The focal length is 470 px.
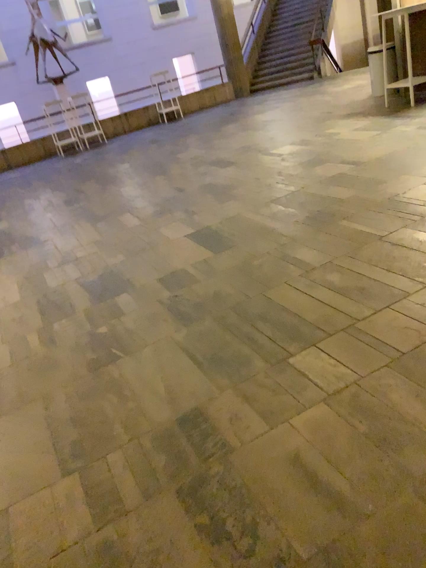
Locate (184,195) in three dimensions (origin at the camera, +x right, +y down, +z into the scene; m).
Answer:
(-0.28, -0.82, 4.70)

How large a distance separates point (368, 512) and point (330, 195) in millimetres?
2752

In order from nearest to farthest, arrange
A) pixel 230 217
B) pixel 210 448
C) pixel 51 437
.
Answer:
pixel 210 448
pixel 51 437
pixel 230 217

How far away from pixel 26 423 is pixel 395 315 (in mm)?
1655

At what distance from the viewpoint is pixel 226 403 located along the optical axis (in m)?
1.82

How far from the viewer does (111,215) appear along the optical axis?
15.4 feet

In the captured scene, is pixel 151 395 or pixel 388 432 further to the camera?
pixel 151 395

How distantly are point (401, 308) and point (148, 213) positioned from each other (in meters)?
2.85

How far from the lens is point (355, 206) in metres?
3.34

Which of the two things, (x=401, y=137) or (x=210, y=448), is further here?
(x=401, y=137)

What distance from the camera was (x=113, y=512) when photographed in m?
1.49

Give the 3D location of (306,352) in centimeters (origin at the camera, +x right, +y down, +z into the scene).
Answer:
(40, 32, 199)

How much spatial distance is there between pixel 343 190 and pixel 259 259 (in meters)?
1.19

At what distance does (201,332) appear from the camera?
232 cm

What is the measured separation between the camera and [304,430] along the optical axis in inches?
63.1

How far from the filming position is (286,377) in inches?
73.9

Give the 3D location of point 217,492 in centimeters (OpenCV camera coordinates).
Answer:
(2, 66, 146)

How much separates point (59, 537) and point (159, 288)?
1.62 metres

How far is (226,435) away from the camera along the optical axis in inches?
65.8

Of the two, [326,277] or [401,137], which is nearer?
[326,277]

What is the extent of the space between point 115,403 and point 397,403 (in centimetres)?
111

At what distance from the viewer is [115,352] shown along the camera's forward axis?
2346 mm

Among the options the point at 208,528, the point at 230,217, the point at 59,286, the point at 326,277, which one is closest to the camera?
the point at 208,528
